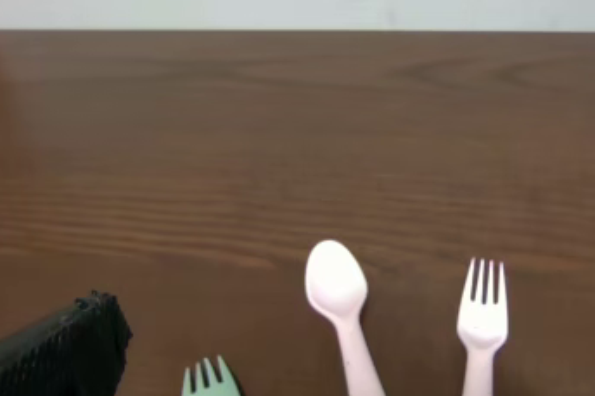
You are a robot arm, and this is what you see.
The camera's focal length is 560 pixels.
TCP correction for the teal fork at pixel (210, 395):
left by 77 millimeters; down by 148 millimeters
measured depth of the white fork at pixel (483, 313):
293 millimeters
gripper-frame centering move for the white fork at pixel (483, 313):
right by 54 millimeters; down by 145 millimeters
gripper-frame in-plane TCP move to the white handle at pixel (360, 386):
left by 9 millimeters; down by 148 millimeters
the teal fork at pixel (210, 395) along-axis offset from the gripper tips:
102 millimeters
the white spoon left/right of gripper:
left
